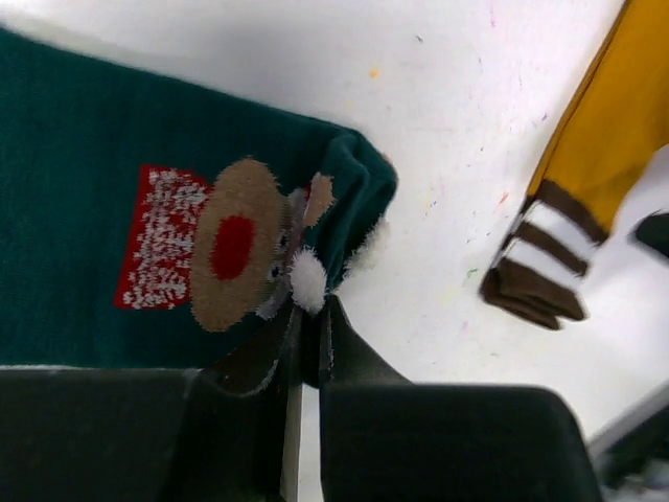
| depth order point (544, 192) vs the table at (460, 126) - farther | point (544, 192) |
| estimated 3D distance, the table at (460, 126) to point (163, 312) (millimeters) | 133 |
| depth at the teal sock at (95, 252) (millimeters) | 109 |
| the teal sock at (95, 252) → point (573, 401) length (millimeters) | 336 |
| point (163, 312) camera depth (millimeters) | 120 |
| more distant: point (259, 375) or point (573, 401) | point (573, 401) |
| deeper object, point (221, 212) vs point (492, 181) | point (492, 181) |
